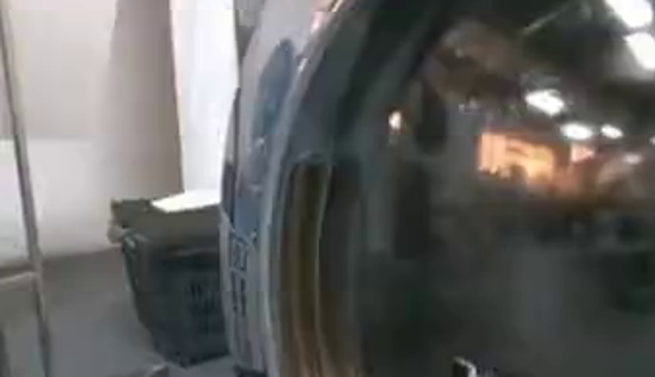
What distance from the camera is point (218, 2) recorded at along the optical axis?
1928mm

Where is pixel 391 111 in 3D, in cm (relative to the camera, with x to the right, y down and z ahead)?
(3.6, -4.3, 37.2)

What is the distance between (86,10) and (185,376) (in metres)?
0.964

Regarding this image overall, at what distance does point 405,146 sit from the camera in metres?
0.379

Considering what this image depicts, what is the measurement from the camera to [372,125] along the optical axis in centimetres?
37.7

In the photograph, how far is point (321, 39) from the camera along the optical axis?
345 mm

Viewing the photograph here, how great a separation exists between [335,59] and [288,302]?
15.3 centimetres

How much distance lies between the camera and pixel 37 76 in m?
1.474

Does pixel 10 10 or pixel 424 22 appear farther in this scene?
pixel 10 10

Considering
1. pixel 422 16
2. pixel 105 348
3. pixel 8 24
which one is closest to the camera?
pixel 422 16

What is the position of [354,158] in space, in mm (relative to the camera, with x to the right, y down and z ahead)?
(15, -17, 386)

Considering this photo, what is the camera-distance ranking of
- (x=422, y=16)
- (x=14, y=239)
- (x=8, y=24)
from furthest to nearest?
(x=14, y=239)
(x=8, y=24)
(x=422, y=16)

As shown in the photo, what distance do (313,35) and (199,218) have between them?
1.439 m

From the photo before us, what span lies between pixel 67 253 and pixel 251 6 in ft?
9.671

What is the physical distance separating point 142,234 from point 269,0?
133.3 cm

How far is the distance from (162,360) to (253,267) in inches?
59.61

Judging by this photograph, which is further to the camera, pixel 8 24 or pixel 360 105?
pixel 8 24

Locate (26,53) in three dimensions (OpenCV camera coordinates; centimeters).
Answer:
(-68.8, -30.8, 143.9)

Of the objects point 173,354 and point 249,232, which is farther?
point 173,354

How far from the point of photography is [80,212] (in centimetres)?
314.9

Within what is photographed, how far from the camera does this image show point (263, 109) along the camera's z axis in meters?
0.392

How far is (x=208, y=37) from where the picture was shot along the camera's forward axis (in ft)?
6.563

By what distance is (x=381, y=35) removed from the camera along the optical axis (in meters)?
0.343
